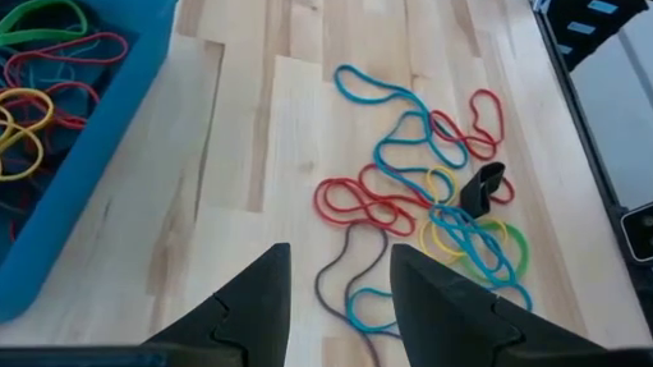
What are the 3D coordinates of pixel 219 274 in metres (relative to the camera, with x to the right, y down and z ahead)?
(-0.068, 0.058, 0.258)

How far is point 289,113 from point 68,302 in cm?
20.4

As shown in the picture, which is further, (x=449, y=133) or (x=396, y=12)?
(x=396, y=12)

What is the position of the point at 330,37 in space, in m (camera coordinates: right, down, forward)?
(0.003, -0.139, 0.396)

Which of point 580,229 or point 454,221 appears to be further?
point 580,229

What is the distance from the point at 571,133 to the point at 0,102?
0.49 m

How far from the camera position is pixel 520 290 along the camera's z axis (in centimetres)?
31.9

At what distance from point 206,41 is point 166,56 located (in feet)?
0.13

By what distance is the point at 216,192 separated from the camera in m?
0.28

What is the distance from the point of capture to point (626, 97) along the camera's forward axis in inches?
82.38

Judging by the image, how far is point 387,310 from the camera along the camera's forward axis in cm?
28.0

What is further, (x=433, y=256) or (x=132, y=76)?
(x=433, y=256)

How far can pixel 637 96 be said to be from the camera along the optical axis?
2.13 metres

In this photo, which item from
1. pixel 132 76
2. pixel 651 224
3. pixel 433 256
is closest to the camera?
pixel 132 76

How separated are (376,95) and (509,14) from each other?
251 mm

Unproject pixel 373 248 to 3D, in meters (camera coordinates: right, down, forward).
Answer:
(0.034, 0.047, 0.300)

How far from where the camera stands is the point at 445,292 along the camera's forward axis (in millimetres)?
77

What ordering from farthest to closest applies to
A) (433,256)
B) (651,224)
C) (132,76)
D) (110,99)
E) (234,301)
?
(651,224)
(433,256)
(132,76)
(110,99)
(234,301)

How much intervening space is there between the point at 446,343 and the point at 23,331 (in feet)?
0.77

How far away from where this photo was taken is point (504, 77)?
446 mm

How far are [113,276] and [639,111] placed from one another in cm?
247.5

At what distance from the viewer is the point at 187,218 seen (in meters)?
0.27

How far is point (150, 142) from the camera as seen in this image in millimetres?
287
